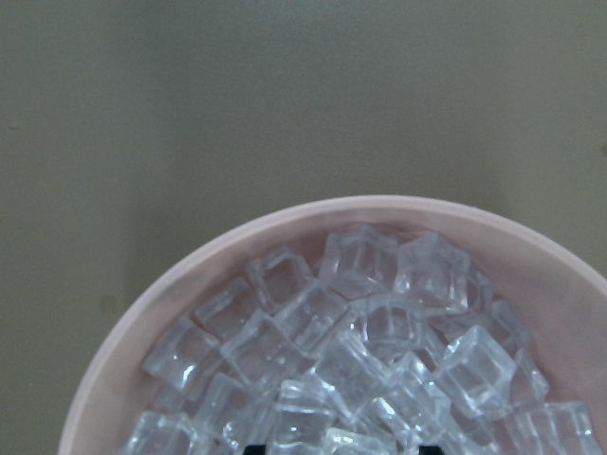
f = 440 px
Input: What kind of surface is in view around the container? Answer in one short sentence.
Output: It is a plain, smooth grey surface.
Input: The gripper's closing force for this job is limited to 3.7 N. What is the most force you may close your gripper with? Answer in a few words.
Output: 3.7 N at most
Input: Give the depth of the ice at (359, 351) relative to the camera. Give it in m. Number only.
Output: 0.171
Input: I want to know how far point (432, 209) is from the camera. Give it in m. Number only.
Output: 0.127
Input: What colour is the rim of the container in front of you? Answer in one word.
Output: Pink
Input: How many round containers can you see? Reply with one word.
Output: One
